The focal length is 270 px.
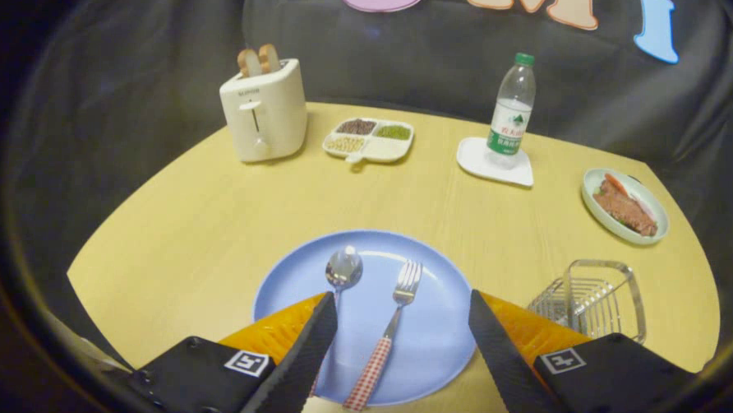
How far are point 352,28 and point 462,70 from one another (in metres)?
0.305

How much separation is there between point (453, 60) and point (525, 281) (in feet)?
1.853

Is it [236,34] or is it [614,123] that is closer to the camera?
[614,123]

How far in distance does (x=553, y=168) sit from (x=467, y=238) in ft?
0.957

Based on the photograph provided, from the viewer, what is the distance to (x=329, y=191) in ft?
1.284

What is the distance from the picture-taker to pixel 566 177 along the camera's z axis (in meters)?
0.404

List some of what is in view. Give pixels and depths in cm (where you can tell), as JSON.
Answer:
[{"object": "water bottle", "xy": [510, 112]}, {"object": "wire cutlery holder", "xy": [595, 297]}, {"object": "wooden table", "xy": [206, 230], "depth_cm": 33.5}, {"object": "blue plate", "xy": [444, 346], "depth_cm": 20.6}, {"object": "white toaster", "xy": [264, 112], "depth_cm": 39.7}, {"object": "fork", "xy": [389, 334], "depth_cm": 22.2}]

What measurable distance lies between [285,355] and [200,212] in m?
0.362

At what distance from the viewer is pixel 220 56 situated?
61.2 cm

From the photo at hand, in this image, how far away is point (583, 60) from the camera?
37.7 centimetres

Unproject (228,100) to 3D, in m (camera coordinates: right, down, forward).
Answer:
(-0.239, -0.193, 0.375)

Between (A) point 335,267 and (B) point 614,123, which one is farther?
(B) point 614,123

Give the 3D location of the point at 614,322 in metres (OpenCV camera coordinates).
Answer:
(0.285, 0.173, 0.187)

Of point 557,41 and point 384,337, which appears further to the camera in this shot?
point 557,41

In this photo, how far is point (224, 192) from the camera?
15.59 inches

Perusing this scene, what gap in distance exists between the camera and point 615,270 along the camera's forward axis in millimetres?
243

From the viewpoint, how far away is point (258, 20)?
57.1 cm

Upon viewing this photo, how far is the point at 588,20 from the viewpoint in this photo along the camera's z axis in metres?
0.289
